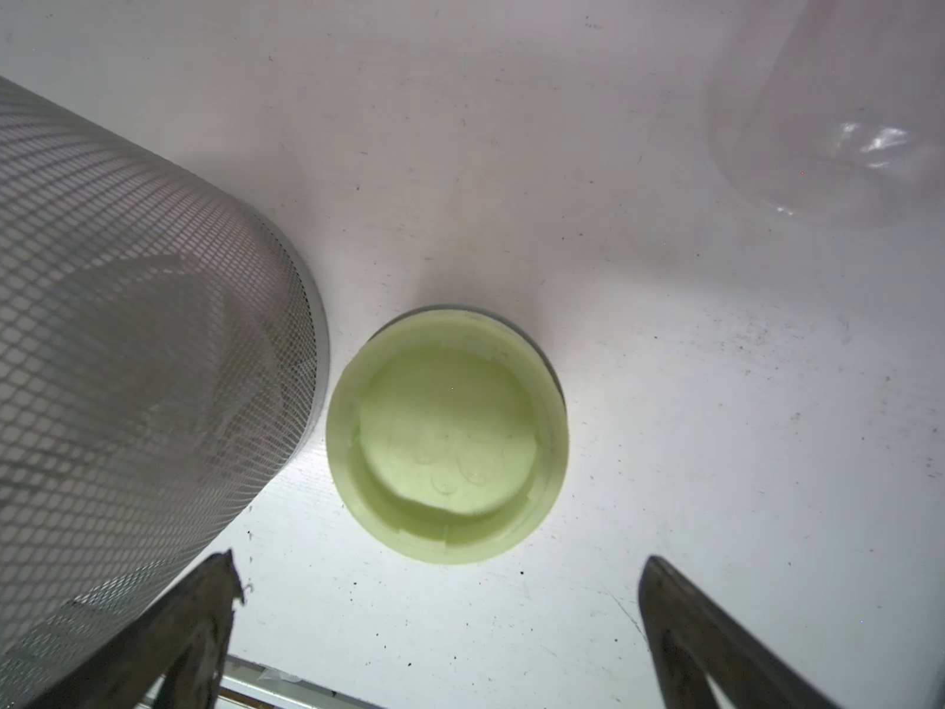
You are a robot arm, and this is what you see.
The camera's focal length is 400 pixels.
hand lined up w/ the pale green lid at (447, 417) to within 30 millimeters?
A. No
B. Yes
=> B. Yes
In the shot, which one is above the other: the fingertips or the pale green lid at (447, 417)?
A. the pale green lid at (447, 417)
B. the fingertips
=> A. the pale green lid at (447, 417)
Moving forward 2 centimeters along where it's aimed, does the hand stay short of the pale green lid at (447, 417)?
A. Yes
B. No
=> A. Yes
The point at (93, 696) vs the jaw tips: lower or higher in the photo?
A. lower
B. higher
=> A. lower
